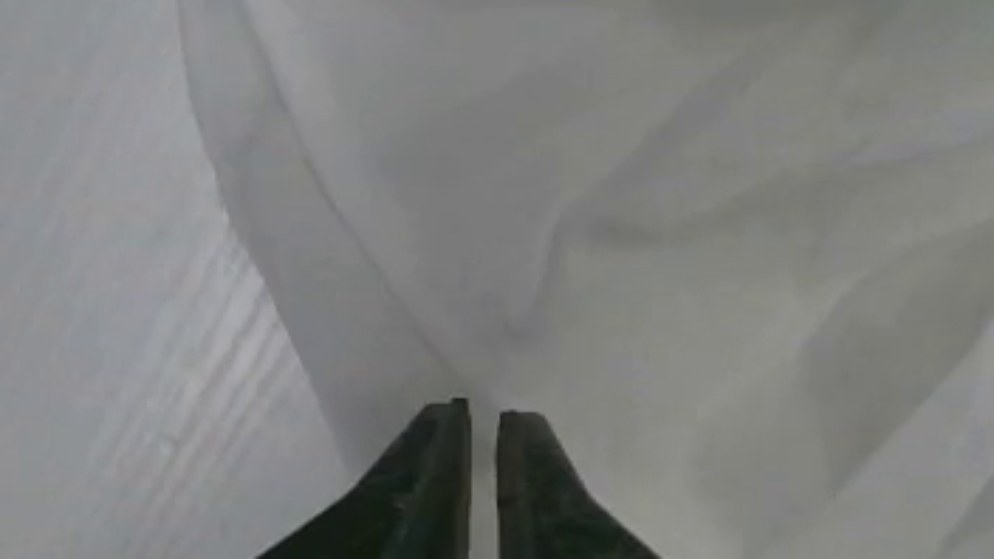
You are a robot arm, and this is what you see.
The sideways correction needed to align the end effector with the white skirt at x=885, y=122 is 5.5 cm right.
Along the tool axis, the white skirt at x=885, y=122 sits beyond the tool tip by 3.2 cm.
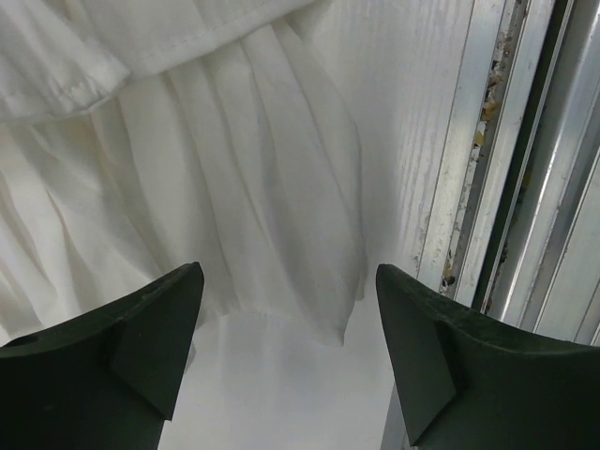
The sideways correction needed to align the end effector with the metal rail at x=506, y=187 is 10.0 cm right.
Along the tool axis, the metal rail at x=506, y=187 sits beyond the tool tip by 3.9 cm.
